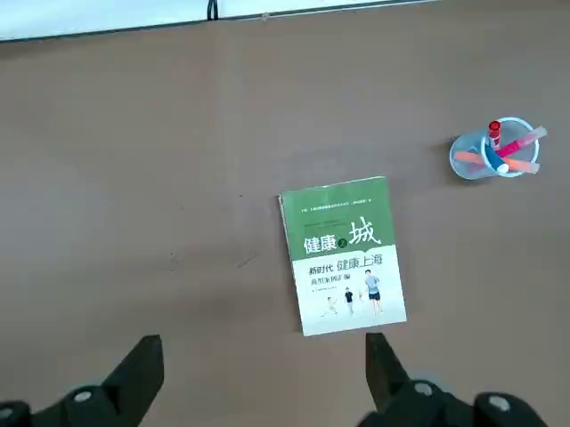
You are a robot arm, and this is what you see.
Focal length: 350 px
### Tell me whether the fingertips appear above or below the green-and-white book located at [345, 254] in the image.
below

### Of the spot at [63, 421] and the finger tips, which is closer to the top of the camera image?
the finger tips

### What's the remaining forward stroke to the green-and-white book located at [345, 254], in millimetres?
404 mm

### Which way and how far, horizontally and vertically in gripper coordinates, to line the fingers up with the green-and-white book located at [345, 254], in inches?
right 4.1 in; down 2.3 in

